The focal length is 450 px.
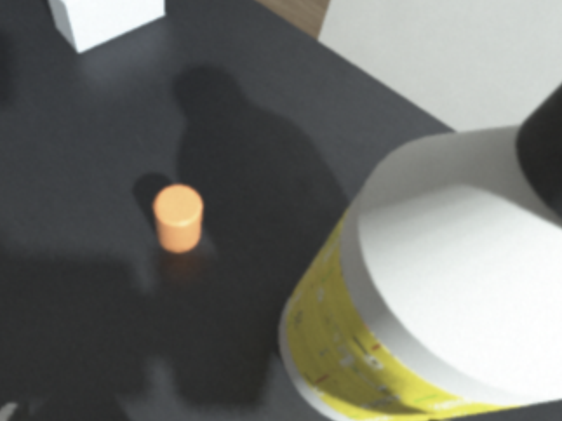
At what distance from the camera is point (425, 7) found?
616 mm

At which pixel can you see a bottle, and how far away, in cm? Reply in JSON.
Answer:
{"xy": [522, 246], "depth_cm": 8.5}

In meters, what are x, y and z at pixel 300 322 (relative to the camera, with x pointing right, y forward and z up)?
(0.005, 0.155, -0.038)

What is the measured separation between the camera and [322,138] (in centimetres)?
24.5

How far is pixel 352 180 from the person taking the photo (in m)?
0.23

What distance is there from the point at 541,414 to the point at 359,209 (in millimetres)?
143

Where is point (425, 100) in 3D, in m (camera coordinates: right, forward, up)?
(0.206, 0.705, 0.164)

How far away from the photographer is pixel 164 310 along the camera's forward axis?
18.3cm

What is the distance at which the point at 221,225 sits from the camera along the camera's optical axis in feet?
0.68

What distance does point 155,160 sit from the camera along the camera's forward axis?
0.22 m

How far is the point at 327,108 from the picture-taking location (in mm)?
256

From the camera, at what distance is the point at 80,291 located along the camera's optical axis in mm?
180

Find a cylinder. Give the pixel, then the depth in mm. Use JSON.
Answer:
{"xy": [178, 218], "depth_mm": 175}
